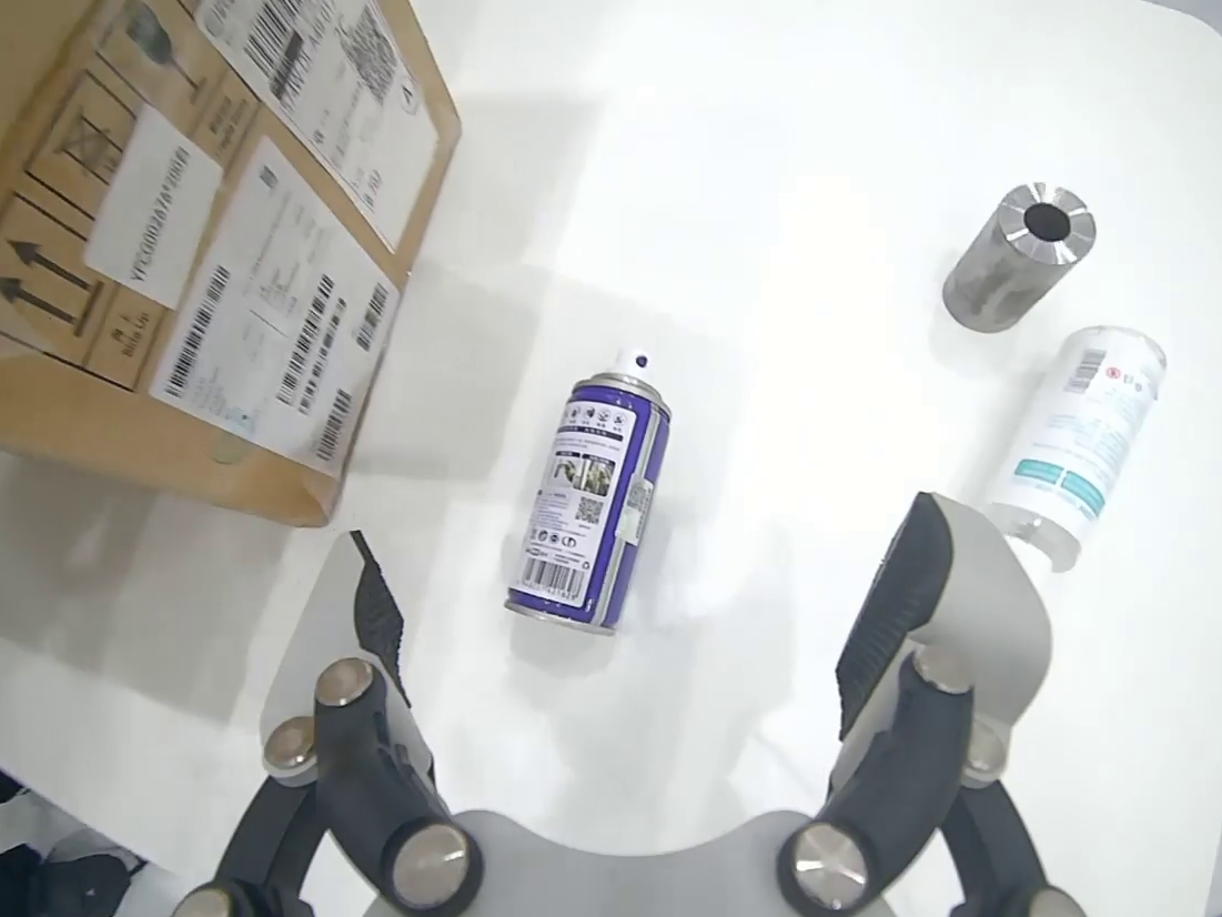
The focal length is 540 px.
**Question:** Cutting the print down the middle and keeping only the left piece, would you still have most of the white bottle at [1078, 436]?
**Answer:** no

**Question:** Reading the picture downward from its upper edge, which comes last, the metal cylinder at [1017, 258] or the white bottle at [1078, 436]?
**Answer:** the white bottle

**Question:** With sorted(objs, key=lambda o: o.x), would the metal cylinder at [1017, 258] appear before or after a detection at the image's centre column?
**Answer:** after

